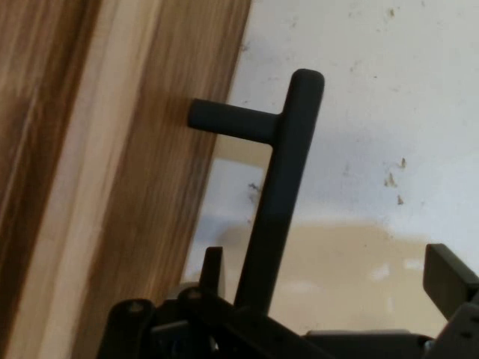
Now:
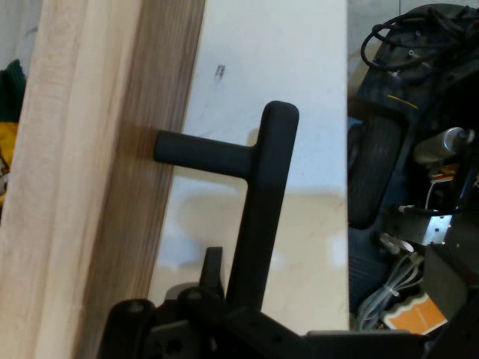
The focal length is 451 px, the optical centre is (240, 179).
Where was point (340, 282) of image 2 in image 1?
out of view
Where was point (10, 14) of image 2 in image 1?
out of view
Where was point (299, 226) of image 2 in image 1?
out of view
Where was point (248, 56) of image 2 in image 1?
out of view
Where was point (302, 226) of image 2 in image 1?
out of view
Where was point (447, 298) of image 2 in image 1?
on the gripper
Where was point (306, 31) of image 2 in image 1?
out of view
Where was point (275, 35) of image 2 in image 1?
out of view
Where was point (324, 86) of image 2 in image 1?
out of view
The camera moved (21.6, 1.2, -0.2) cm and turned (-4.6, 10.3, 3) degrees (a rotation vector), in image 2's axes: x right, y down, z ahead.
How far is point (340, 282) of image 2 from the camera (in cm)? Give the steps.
Match in image 1: out of view, so can't triangulate
Depth: about 24.6 cm
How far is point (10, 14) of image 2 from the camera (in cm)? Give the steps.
Match in image 1: out of view, so can't triangulate
Depth: about 26.0 cm
